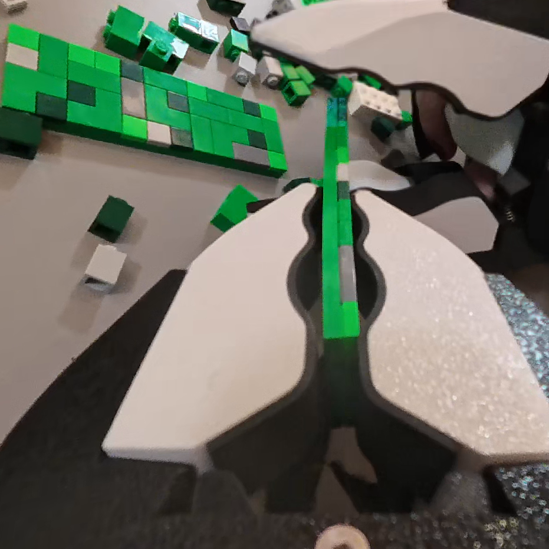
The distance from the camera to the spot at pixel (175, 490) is 65 millimeters.
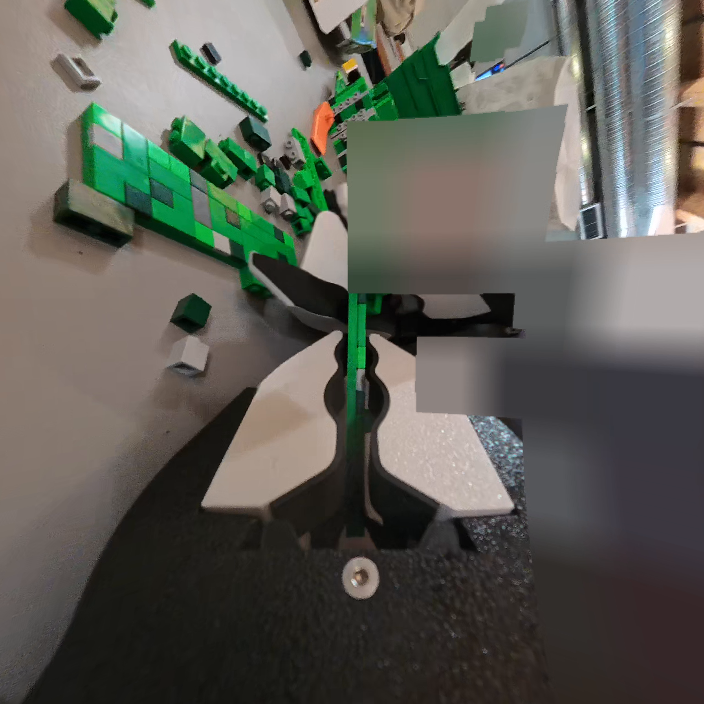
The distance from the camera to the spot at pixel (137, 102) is 124 millimeters.
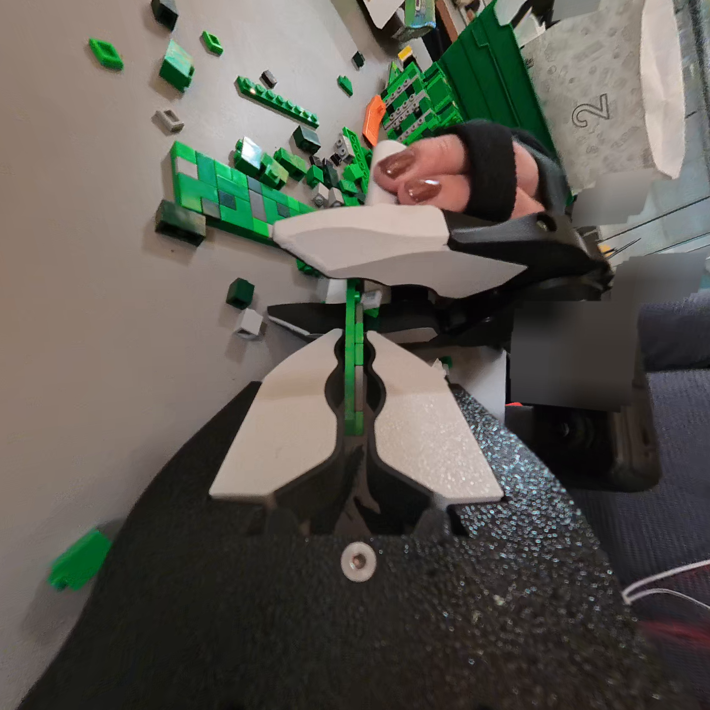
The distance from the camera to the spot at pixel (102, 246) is 101 millimeters.
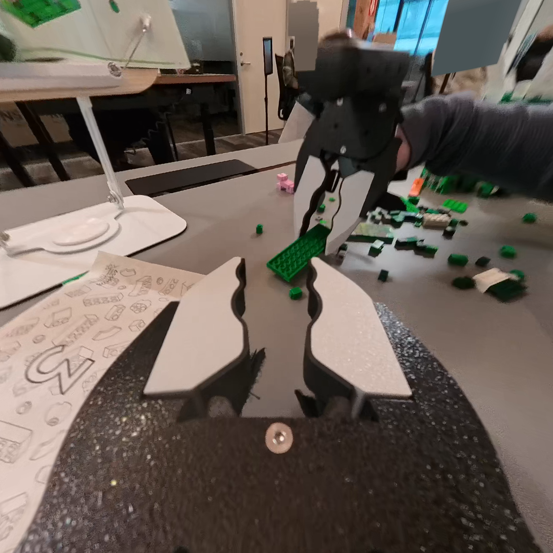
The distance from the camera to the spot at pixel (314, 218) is 351 millimeters.
